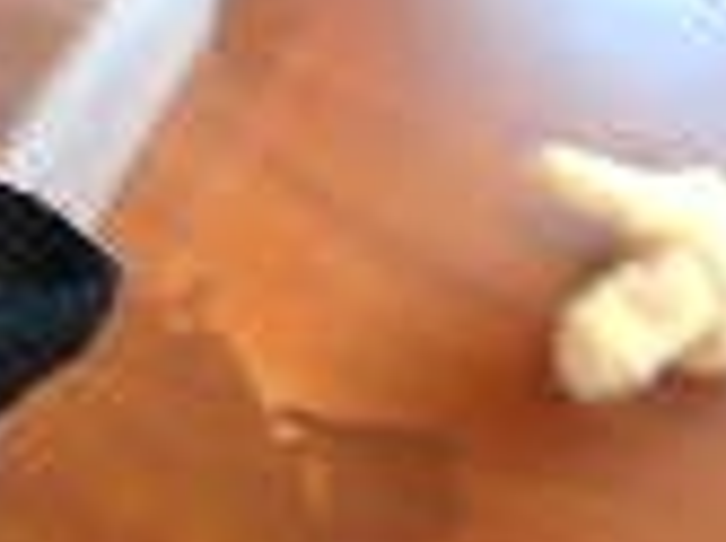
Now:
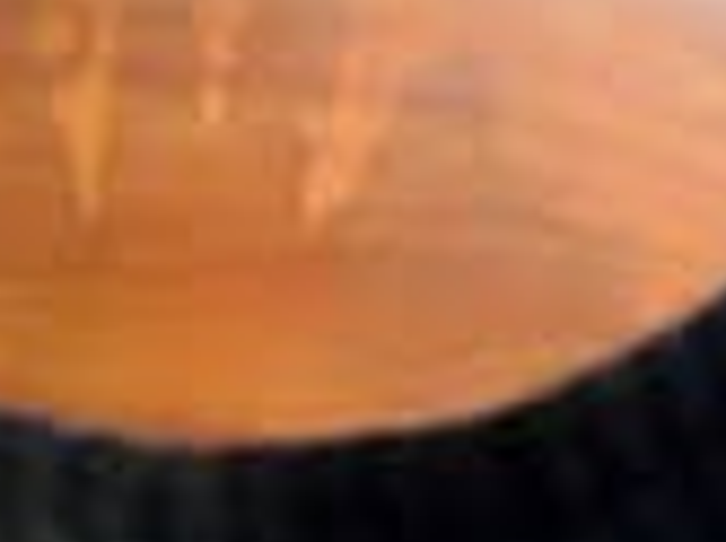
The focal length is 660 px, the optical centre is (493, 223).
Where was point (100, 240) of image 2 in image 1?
out of view
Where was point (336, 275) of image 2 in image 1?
out of view
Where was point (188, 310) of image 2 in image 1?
out of view
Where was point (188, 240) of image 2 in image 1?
out of view
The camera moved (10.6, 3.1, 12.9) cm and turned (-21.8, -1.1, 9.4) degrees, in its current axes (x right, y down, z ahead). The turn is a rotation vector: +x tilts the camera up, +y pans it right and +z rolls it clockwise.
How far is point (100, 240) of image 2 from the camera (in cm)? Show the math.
Match in image 1: out of view, so can't triangulate
Depth by eye ~ 14.5 cm
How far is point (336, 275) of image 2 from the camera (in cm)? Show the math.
Match in image 1: out of view, so can't triangulate
Depth by eye ~ 15.8 cm
